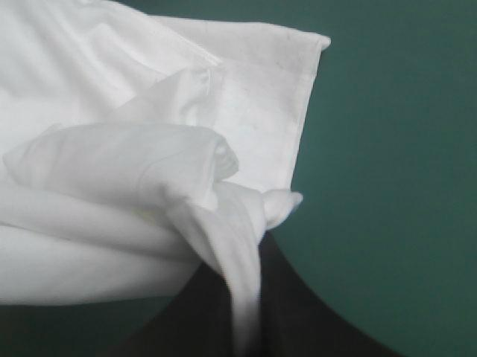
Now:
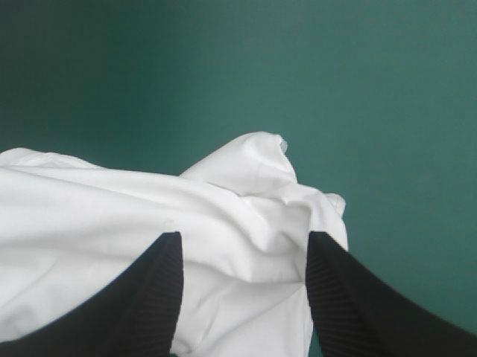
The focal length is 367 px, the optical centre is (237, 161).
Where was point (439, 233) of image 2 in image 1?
[408, 75]
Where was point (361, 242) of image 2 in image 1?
[342, 81]
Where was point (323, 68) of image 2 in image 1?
out of view
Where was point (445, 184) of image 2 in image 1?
[412, 33]
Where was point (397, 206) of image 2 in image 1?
[372, 50]
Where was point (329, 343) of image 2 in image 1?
on the gripper
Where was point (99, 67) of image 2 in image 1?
out of view
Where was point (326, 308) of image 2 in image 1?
on the gripper
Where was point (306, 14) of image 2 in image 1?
out of view
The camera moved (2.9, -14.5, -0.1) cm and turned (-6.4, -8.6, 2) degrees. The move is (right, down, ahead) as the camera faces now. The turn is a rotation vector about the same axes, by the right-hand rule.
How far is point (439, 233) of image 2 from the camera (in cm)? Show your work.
Match in image 1: (408, 75)
Lens distortion: small
With the camera's turn undone = (408, 75) rotated by (6.4, 8.6, -2) degrees = (484, 13)
Parallax in y = 13 - 233 = -220 px
Pixels from centre = 13 - 161 = -148 px
Depth = (focal length * move down - pixels from centre * move ahead) / parallax = (367 * (-14.5) - (-148) * (-0.1)) / (-220) = (-5321.5 - 14.8) / (-220) = -5336.3 / (-220) = 24.3 cm
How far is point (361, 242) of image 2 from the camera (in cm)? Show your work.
Match in image 1: (342, 81)
Lens distortion: small
With the camera's turn undone = (342, 81) rotated by (6.4, 8.6, -2) degrees = (406, 26)
Parallax in y = 26 - 242 = -216 px
Pixels from centre = 26 - 161 = -135 px
Depth = (focal length * move down - pixels from centre * move ahead) / parallax = (367 * (-14.5) - (-135) * (-0.1)) / (-216) = (-5321.5 - 13.5) / (-216) = -5335 / (-216) = 24.7 cm
